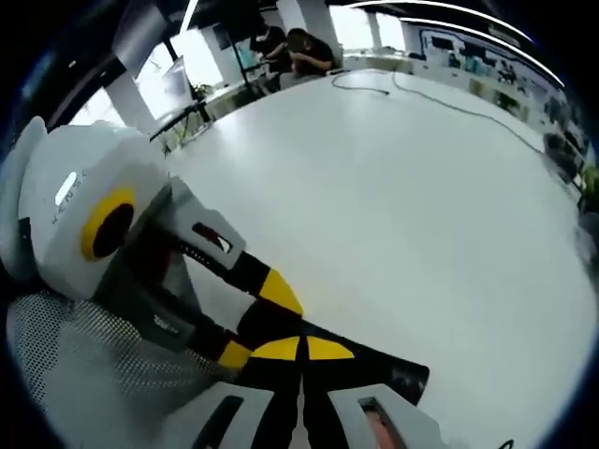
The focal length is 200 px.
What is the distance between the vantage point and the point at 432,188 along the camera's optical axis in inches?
7.74

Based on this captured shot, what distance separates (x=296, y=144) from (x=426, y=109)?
35.0 centimetres

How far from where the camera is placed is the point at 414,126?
0.29 metres

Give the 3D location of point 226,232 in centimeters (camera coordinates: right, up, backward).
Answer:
(-4.2, 0.6, -10.7)

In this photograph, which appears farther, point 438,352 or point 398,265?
point 398,265

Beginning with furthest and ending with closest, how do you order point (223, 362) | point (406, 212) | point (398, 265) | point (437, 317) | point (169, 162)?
point (169, 162) > point (406, 212) > point (398, 265) > point (437, 317) > point (223, 362)

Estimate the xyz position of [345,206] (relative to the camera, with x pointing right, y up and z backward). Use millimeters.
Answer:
(50, 40, -212)

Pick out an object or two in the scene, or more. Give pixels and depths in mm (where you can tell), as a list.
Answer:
- thin cable (421, 94)
- table (402, 195): 201 mm
- remote (379, 368)

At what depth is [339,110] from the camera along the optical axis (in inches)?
15.07

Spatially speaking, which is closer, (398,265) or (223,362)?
(223,362)

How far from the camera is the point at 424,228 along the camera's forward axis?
172 millimetres

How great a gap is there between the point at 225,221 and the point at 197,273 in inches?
5.42

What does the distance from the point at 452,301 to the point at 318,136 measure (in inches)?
12.87

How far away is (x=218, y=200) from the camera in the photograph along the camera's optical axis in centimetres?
28.2

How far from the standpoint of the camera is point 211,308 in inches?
7.11

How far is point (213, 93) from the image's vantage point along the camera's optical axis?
6.193 ft

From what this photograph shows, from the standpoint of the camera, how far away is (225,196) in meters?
0.28

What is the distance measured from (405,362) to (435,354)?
3.6 cm
